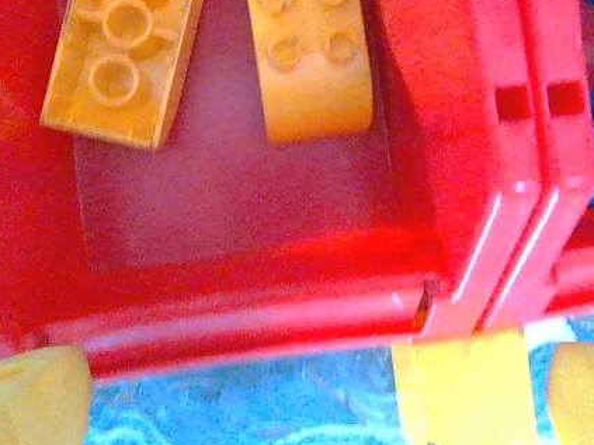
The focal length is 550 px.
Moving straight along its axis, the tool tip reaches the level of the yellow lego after 3.7 centimeters.
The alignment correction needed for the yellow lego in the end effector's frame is 4.0 centimeters right and 4.7 centimeters down.
